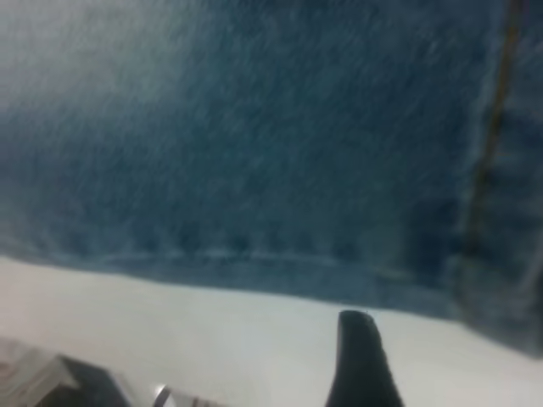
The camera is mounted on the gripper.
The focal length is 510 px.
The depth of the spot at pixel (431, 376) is 16.3 cm.
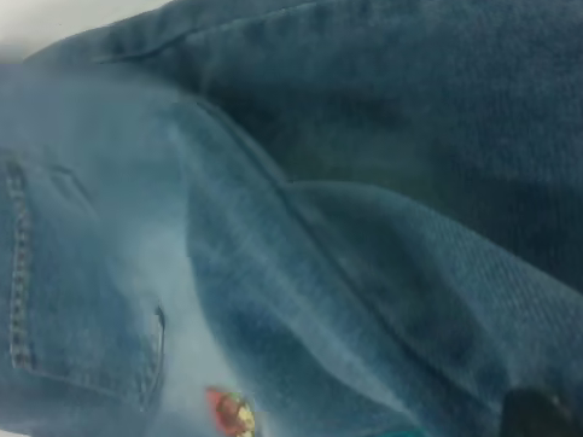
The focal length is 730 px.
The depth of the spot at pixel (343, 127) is 28.5 cm.
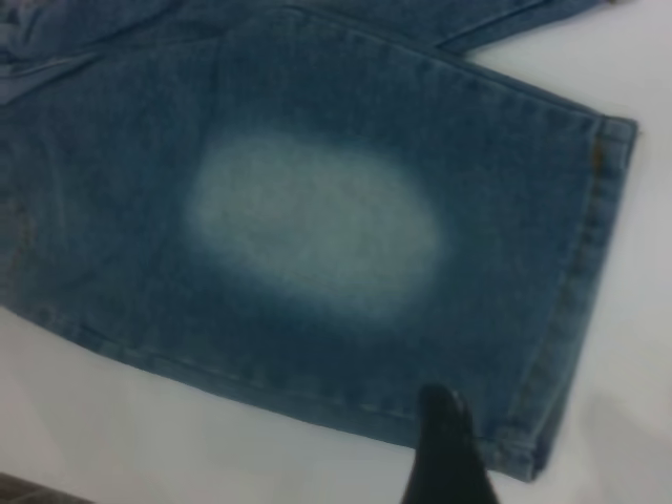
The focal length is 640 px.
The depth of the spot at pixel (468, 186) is 34.8 cm.
